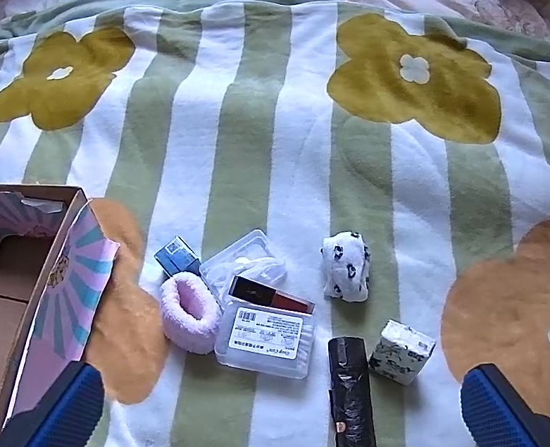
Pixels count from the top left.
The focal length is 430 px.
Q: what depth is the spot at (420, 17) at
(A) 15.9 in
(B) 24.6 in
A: (B) 24.6 in
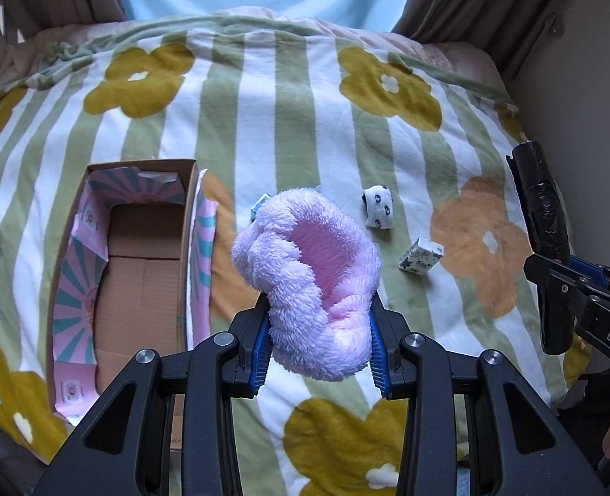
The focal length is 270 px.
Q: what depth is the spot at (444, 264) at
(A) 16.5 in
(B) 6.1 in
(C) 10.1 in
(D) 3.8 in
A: (A) 16.5 in
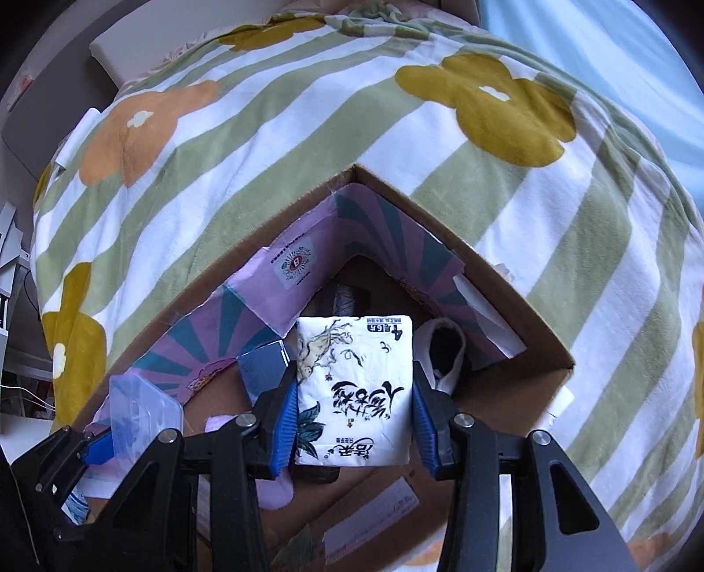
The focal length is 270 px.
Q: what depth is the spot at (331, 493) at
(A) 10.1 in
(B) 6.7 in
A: (B) 6.7 in
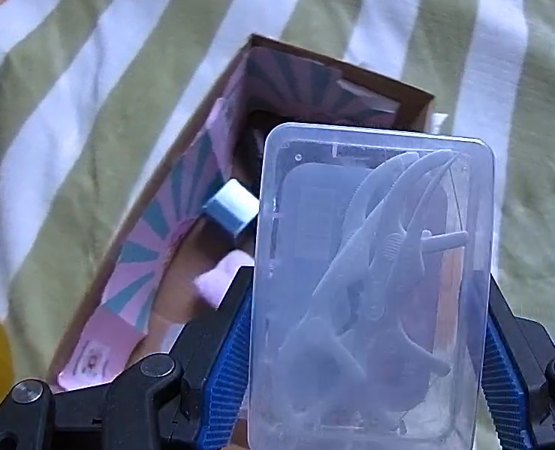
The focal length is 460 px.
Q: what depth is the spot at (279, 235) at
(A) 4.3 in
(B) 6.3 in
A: (A) 4.3 in
